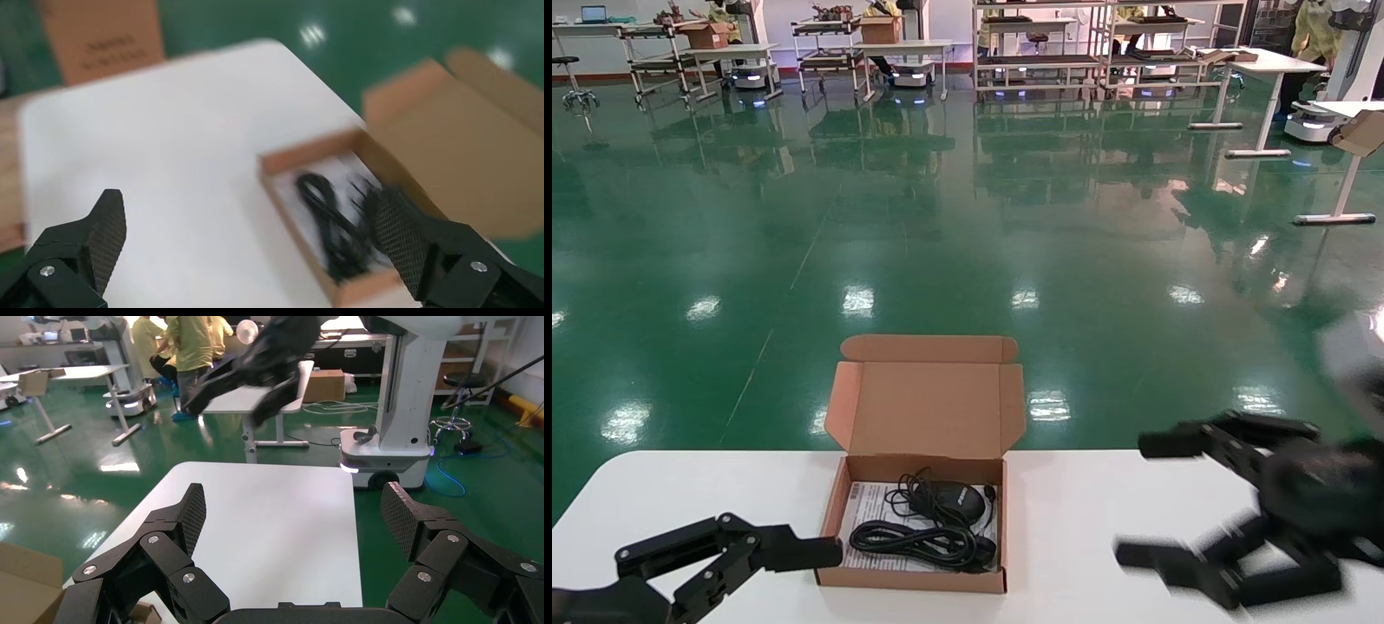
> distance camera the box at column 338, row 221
55.3 cm
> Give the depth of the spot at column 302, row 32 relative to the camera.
252.3 cm
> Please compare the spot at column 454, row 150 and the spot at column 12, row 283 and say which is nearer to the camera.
The spot at column 12, row 283
